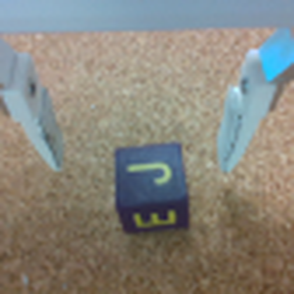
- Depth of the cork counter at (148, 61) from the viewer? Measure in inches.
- 11.2 inches
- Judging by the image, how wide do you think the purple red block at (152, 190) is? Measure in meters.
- 0.035 meters
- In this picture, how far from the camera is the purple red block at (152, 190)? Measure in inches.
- 7.2 inches
